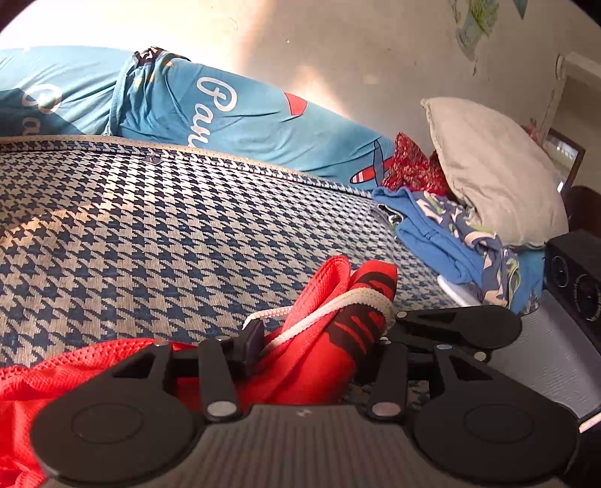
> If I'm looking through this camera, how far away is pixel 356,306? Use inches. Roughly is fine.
roughly 5 in
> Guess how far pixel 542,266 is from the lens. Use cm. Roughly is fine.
roughly 53 cm
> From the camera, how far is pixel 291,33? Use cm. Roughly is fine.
roughly 49 cm
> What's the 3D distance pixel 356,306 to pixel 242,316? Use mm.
roughly 128 mm
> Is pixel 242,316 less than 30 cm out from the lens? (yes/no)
yes
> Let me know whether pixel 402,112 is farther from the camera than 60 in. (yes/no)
no
